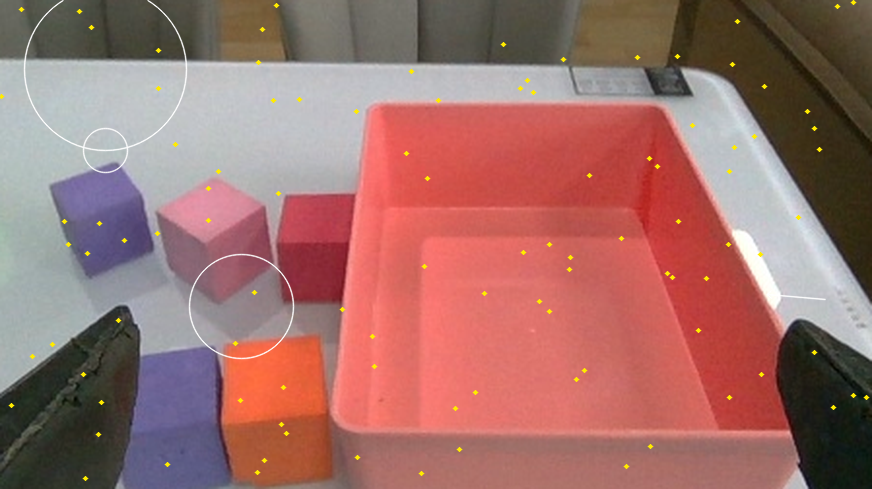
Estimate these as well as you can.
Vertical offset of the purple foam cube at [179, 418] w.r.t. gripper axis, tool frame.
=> down 264 mm
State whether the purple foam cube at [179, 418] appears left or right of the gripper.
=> left
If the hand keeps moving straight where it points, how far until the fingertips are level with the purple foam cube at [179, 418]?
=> about 224 mm
